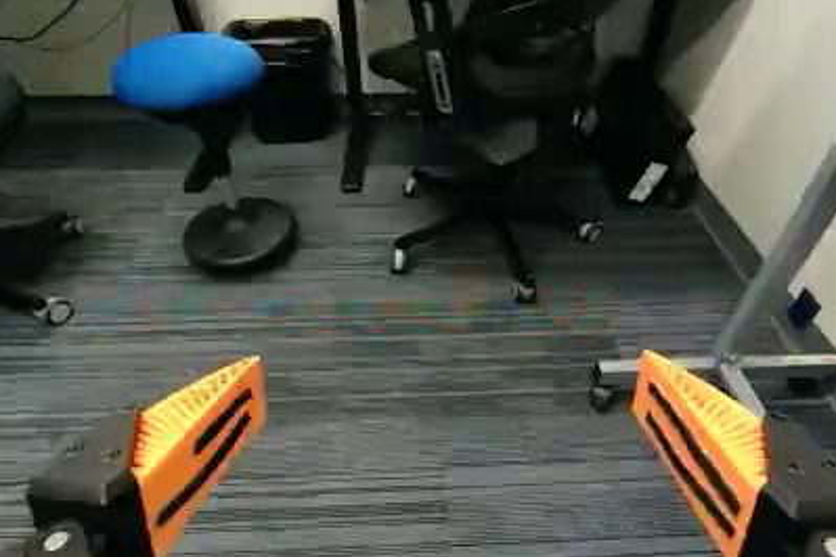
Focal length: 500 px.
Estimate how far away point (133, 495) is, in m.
0.115
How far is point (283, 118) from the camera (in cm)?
195.5
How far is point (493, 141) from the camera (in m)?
1.341
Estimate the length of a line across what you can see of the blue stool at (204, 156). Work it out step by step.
Physical span: about 61.1 cm
Endpoints: (179, 33), (229, 273)
Span in pixels = sqrt((229 - 179)^2 + (273 - 33)^2) = 245 px
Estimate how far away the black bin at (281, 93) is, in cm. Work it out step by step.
Physical span: about 44.8 cm
Endpoints: (277, 19), (284, 140)
Span in pixels = sqrt((284 - 277)^2 + (140 - 19)^2) = 121 px
Distance = focal length * physical span / span in pixels = 500 * 44.8 / 121 = 185.1 cm
